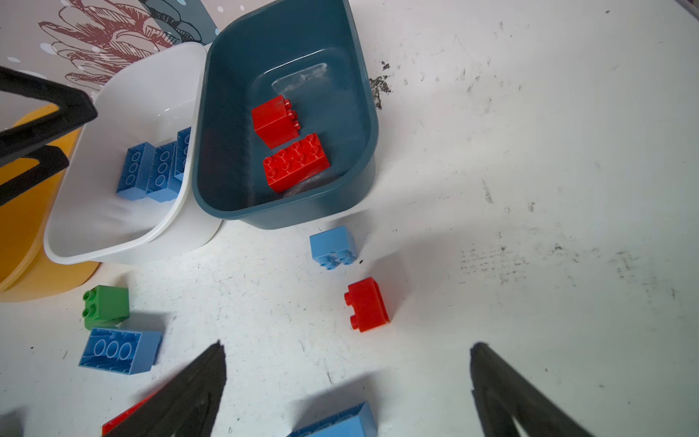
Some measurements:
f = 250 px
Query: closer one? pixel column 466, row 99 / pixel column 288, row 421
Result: pixel column 288, row 421
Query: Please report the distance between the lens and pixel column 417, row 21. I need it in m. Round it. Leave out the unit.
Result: 0.30
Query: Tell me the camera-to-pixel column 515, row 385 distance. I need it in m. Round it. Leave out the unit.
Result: 0.07
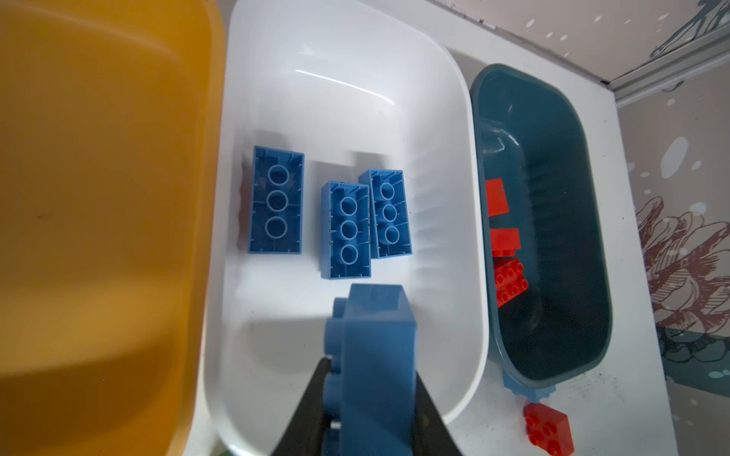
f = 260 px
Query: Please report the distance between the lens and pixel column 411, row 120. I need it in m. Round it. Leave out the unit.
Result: 0.23
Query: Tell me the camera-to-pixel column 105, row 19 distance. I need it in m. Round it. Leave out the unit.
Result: 0.15
